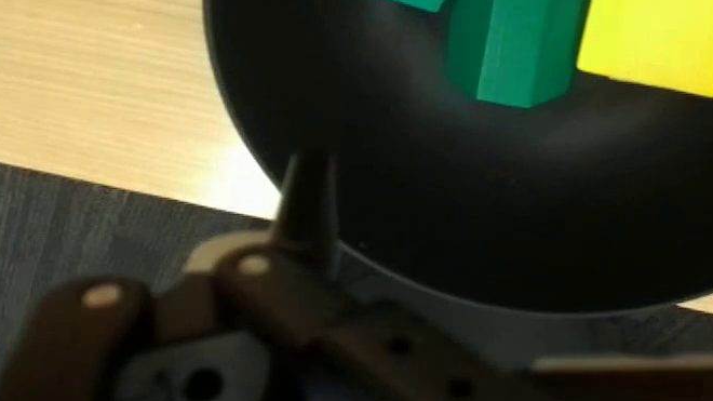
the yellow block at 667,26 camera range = 19.9 cm
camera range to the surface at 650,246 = 22.5 cm
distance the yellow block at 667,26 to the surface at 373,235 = 9.9 cm
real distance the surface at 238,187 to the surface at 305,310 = 22.9 cm
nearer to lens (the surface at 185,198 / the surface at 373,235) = The surface at 373,235
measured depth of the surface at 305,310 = 10.1 cm
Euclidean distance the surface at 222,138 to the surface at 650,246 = 16.7 cm
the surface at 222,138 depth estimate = 31.2 cm
